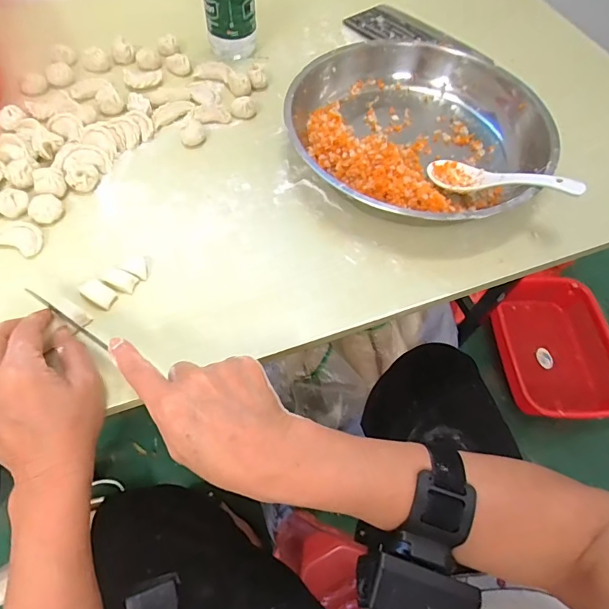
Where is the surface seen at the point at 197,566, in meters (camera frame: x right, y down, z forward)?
(-0.110, 0.268, 0.437)

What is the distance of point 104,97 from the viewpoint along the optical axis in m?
0.452

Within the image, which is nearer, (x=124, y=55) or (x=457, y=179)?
(x=457, y=179)

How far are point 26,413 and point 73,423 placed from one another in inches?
1.11

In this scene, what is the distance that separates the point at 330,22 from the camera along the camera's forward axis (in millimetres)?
590

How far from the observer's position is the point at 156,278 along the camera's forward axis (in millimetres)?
369

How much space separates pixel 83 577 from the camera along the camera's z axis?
0.252 meters

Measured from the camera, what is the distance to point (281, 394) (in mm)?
961

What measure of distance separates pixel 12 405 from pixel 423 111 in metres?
0.493

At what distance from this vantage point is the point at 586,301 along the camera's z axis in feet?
3.765

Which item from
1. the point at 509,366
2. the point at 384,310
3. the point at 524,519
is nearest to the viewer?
the point at 524,519

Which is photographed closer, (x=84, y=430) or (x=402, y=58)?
(x=84, y=430)

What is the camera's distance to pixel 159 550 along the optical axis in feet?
1.485

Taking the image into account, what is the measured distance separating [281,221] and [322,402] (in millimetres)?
574

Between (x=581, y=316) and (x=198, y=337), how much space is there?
1151 millimetres

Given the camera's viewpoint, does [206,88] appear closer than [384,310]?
No

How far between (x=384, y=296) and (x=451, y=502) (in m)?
0.177

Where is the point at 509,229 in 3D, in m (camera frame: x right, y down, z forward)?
(0.204, -0.075, 0.424)

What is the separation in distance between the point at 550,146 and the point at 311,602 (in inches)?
20.95

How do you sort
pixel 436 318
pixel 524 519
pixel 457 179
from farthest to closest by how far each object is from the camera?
pixel 436 318, pixel 457 179, pixel 524 519

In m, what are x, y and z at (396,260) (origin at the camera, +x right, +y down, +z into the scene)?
(0.085, -0.041, 0.396)

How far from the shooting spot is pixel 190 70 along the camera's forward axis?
508mm

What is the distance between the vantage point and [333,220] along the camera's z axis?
416mm
